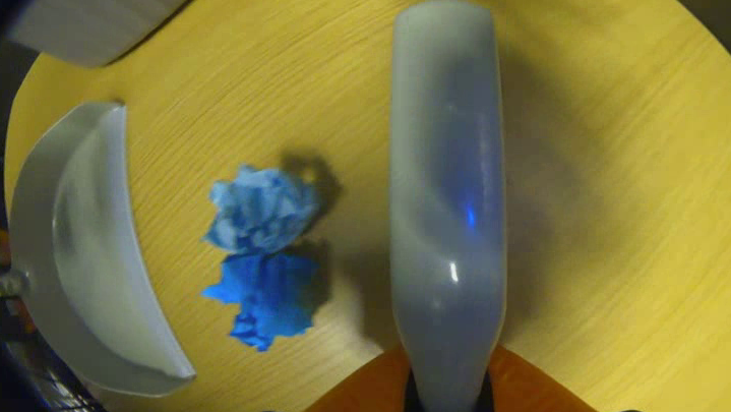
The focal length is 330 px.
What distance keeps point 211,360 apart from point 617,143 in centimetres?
26.8

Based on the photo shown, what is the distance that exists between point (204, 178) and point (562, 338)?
0.685ft

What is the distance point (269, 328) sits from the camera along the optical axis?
0.403ft

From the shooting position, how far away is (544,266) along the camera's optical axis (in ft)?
0.427

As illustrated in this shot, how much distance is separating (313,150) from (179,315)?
14.2 centimetres

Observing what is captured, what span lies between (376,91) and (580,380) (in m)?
0.201

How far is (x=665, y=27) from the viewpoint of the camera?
112mm

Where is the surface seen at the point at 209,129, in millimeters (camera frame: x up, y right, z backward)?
(47, -90, -164)

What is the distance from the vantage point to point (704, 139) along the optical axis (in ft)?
0.352

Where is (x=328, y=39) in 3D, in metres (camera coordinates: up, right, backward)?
(0.099, -0.025, -0.151)

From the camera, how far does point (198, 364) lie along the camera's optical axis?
6.56 inches

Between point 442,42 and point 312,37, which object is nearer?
point 442,42

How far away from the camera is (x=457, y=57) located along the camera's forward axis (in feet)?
0.298

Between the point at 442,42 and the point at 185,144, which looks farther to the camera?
the point at 185,144

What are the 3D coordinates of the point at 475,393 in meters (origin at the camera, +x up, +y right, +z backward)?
(-0.078, 0.035, -0.095)

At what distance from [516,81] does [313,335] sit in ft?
0.570

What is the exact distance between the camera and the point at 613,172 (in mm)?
123

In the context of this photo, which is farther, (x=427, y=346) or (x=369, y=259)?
(x=369, y=259)

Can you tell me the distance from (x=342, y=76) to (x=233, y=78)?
6.8 cm

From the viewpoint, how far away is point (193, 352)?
0.167 metres

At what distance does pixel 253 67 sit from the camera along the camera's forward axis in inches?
6.31
